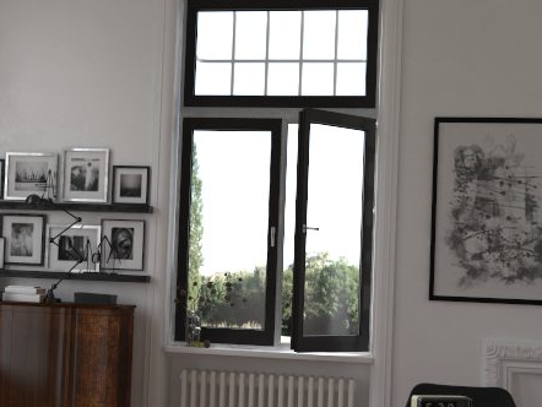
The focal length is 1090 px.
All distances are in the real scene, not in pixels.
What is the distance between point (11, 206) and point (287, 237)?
398 centimetres

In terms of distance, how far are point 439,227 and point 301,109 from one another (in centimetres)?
139

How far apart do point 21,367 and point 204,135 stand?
2.32 m

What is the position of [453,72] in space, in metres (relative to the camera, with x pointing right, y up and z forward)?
(1.30, 0.94, 8.11)

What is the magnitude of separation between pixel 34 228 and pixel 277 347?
208cm

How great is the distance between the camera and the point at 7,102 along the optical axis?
330 inches

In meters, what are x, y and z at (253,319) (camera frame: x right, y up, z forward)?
(-0.14, -0.89, 8.38)

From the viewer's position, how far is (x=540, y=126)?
802cm

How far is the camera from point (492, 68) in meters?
8.09

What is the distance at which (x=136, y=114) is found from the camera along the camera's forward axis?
828 cm

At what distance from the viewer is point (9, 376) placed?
24.7ft

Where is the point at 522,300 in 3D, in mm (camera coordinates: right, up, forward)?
(1757, -690, 7926)

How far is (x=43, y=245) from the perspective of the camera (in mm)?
8240

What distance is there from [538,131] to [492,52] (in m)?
0.66

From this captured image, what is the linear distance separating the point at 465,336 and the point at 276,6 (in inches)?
113

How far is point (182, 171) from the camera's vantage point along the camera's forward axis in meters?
8.48

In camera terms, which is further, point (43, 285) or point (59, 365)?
point (43, 285)

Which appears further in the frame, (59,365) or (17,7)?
(17,7)

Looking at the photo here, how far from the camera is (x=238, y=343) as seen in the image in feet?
27.4

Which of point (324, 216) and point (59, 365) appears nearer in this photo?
point (59, 365)

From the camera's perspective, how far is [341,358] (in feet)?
26.2
